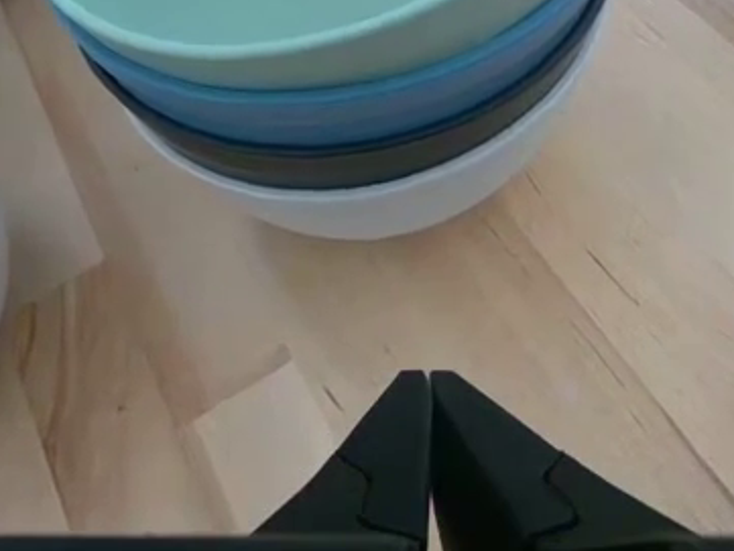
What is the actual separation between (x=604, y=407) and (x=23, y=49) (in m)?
0.309

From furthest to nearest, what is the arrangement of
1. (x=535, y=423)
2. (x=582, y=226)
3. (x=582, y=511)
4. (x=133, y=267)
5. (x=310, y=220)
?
1. (x=133, y=267)
2. (x=582, y=226)
3. (x=535, y=423)
4. (x=310, y=220)
5. (x=582, y=511)

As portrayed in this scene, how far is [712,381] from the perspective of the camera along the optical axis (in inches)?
7.90

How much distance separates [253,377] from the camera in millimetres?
229

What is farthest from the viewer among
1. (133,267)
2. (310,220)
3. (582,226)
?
(133,267)

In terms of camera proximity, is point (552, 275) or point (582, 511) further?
point (552, 275)

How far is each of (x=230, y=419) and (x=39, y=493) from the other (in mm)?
71

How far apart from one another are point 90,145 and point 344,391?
16.2 centimetres

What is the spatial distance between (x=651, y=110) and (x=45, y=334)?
244 mm

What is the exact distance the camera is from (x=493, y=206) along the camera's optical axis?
9.45 inches

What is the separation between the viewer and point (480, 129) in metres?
0.158

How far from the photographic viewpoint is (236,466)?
217 mm

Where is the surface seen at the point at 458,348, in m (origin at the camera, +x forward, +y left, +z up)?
(0.220, -0.031, -0.024)

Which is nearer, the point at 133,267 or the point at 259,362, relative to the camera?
the point at 259,362

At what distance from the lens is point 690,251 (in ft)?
0.721

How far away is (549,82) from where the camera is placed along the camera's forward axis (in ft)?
0.524

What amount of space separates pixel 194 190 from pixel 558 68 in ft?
0.525

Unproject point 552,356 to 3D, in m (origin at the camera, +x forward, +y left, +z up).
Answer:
(0.213, -0.060, -0.026)

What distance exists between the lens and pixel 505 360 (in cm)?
21.5

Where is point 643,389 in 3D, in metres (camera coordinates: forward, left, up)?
(0.204, -0.086, -0.035)

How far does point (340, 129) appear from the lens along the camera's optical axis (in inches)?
5.84
